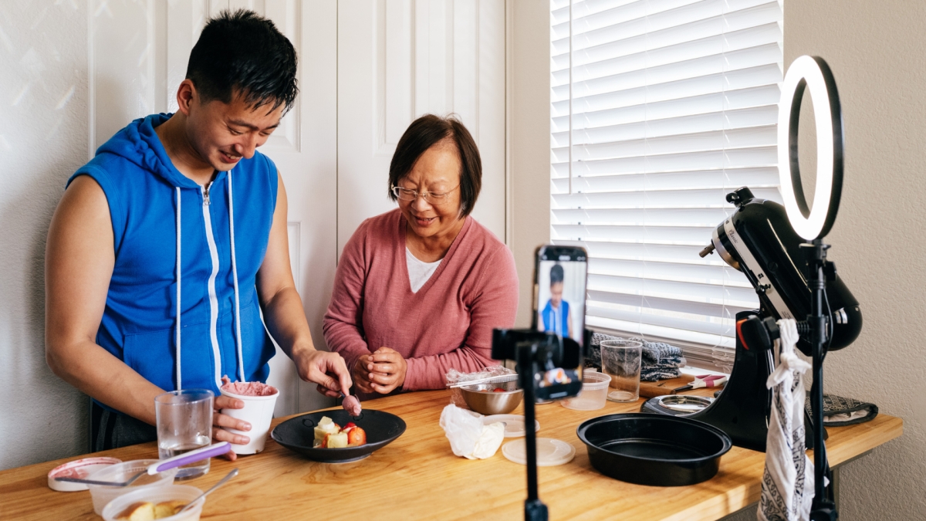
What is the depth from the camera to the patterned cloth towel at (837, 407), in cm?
142.2
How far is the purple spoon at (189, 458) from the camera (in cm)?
100.2
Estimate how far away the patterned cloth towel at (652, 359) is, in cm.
179.6
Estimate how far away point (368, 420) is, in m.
1.26
